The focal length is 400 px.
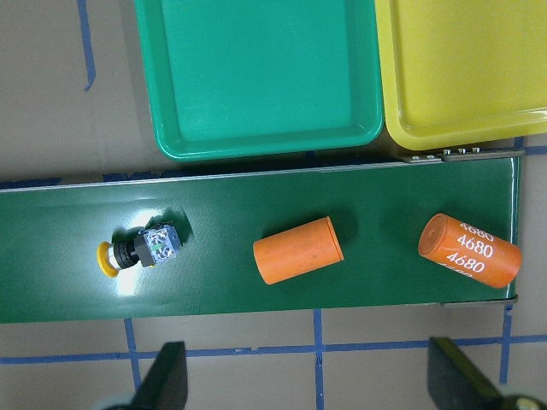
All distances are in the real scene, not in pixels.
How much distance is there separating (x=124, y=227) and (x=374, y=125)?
0.944 feet

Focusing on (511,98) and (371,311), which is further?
(371,311)

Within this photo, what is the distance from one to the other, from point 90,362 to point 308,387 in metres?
0.294

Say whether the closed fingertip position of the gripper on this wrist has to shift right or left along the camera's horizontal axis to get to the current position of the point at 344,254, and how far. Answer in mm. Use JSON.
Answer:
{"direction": "right", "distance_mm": 60}

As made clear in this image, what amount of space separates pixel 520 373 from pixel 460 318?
0.118 m

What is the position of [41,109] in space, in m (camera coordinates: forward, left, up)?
(0.463, 0.273, 0.112)

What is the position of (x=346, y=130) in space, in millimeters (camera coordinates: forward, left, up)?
(445, -80, 84)

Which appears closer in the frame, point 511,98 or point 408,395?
point 511,98

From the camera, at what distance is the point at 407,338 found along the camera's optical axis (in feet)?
1.667

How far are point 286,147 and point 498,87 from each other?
9.59 inches

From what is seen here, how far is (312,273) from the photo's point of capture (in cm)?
42.2

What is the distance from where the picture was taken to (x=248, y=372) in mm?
527

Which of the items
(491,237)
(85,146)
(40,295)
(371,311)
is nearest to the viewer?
(491,237)

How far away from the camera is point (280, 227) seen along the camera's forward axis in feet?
1.355

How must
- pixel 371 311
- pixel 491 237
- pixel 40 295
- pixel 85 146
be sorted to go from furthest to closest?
1. pixel 371 311
2. pixel 85 146
3. pixel 40 295
4. pixel 491 237

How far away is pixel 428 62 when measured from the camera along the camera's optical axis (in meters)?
0.435

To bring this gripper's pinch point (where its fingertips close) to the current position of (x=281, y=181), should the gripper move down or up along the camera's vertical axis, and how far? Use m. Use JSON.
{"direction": "up", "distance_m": 0.081}

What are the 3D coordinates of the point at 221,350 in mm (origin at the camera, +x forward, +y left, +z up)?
(521, 70, -191)

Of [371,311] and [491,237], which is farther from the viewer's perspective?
[371,311]

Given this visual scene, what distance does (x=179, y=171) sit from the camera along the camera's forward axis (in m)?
0.472

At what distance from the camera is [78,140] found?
0.469 meters

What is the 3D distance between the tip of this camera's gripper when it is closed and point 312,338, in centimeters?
37.2

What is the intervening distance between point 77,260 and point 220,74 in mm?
256

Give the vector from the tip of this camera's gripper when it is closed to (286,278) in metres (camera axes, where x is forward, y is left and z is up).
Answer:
(0.240, 0.000, -0.016)

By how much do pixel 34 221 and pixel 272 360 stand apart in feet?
1.077

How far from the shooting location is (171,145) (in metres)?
0.445

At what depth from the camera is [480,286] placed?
0.419 m
